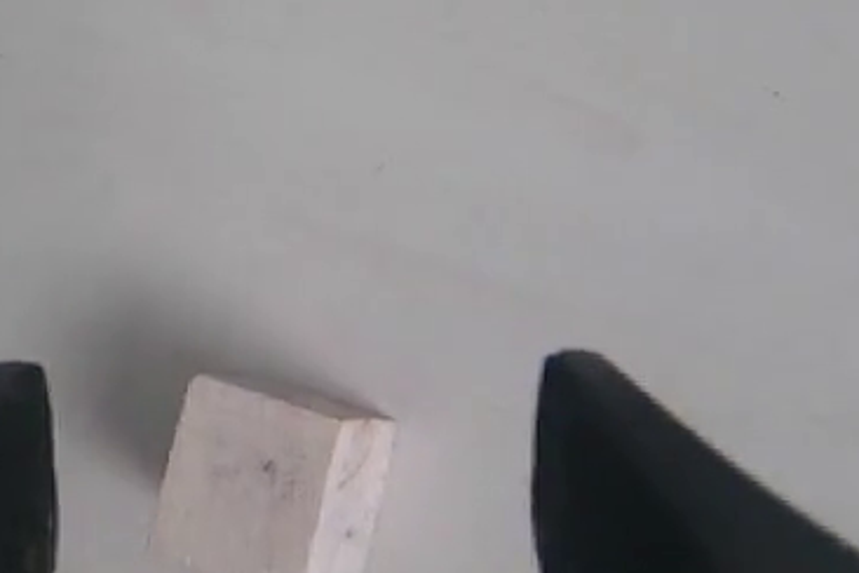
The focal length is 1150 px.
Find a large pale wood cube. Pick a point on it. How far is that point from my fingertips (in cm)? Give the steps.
Where the fingertips would meet: at (295, 447), depth ≈ 12.0 cm
Large pale wood cube: at (275, 477), depth ≈ 25.3 cm
Ahead = object depth - fingertip depth = 25.3 - 12.0 = 13.3 cm
Right of the fingertips ≈ -0.3 cm
Down from the fingertips ≈ 4.4 cm
Straight-line distance = √(ahead² + right² + down²) = √(13.3² + (-0.3)² + 4.4²) = 14.0 cm
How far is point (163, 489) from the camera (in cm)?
26.4
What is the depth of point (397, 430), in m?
0.285
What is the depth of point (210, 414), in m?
0.264
